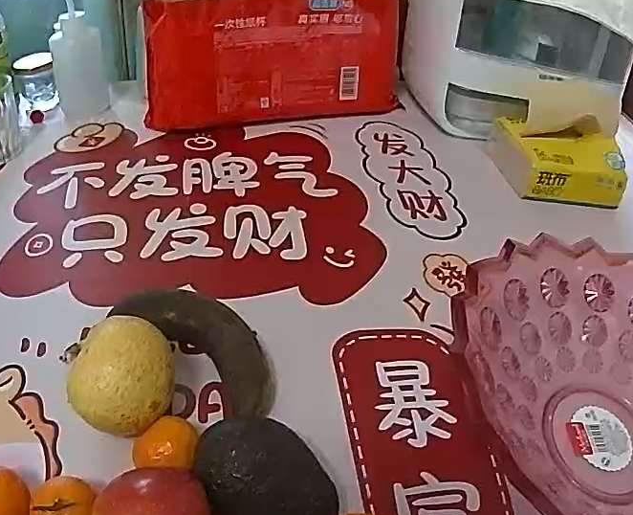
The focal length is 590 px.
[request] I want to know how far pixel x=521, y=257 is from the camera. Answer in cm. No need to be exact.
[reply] 41 centimetres
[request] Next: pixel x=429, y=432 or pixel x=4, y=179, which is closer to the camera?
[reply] Pixel x=429, y=432
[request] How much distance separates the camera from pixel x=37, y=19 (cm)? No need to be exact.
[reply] 61 centimetres
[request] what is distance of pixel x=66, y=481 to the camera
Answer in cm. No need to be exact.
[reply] 28 centimetres
